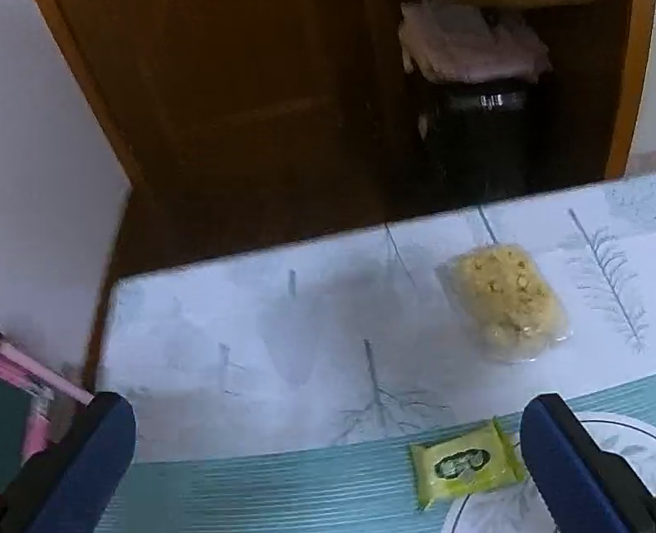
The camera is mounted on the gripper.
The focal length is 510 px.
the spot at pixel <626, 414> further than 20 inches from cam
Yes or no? No.
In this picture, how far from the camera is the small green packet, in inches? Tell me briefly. Maybe 12.1 inches.
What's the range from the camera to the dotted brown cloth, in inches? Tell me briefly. I'd need a view that shows the dotted brown cloth, and this one doesn't.
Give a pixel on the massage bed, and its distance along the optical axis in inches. I don't see a massage bed.
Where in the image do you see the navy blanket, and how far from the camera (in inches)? This image doesn't seem to have a navy blanket in it.
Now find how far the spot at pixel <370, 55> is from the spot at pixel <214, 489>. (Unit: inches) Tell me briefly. It comes to 50.7 inches.
